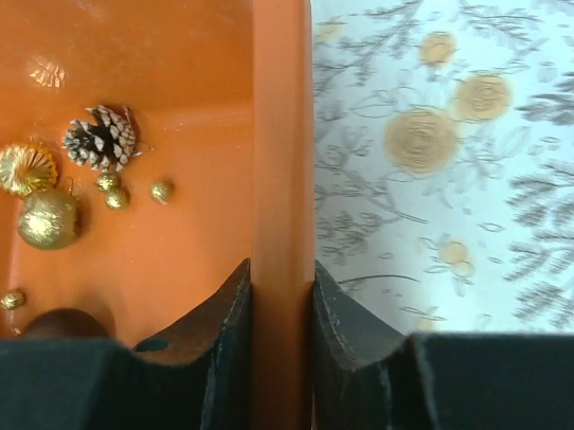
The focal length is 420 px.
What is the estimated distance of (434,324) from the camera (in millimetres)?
223

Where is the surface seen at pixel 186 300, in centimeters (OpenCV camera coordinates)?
(-5.8, 4.9, 23.8)

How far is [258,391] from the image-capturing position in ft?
0.365

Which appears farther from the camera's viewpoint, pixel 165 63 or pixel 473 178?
pixel 473 178

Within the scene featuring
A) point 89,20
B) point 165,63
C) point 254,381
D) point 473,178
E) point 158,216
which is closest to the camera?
point 254,381

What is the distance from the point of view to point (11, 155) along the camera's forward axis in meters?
0.259

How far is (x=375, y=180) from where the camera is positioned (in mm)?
241

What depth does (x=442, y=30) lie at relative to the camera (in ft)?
0.792

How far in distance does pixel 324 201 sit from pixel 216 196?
0.208ft

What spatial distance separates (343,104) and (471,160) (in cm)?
8.0

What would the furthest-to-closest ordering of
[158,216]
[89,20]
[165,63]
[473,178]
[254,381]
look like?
[158,216], [473,178], [165,63], [89,20], [254,381]

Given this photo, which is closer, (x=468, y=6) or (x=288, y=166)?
(x=288, y=166)

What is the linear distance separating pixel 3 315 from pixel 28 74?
0.163 m

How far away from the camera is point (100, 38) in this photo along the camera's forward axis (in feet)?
0.627

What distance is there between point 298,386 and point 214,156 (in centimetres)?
16.3

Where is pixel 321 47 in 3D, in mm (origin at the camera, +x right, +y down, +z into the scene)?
(22, -105, 260)

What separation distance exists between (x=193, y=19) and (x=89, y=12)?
0.147 ft

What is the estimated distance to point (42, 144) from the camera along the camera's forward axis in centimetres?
27.3

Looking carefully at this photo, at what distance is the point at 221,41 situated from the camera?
184 mm

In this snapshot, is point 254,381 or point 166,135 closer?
point 254,381

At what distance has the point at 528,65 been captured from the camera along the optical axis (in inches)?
8.92

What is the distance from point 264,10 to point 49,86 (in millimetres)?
162

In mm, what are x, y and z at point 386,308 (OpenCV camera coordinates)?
(55, 52, 230)
